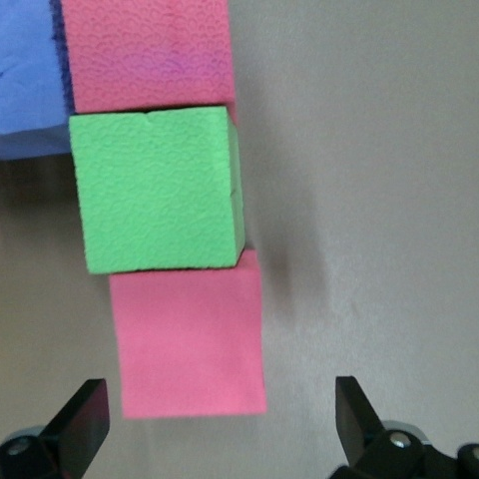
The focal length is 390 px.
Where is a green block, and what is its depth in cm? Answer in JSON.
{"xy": [160, 177], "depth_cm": 14.4}
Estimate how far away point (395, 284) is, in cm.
21.1
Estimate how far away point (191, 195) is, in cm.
14.6
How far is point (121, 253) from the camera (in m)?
0.15
